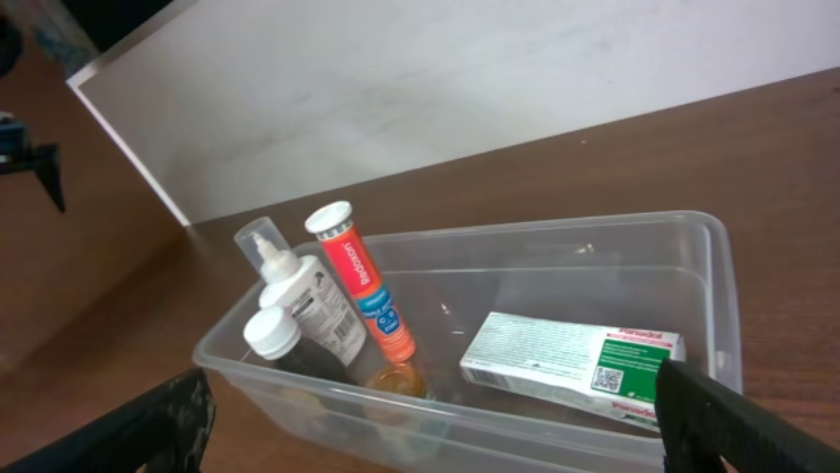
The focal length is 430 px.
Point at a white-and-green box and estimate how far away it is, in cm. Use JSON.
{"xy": [571, 361], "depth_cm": 24.7}
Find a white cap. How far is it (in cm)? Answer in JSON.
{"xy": [273, 337], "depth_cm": 25.9}
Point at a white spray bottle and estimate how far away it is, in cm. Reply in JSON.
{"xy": [305, 301], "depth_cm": 33.7}
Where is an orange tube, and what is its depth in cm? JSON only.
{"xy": [364, 292], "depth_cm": 31.7}
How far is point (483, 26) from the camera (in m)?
0.555
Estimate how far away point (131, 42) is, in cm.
79.4
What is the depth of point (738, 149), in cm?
40.7
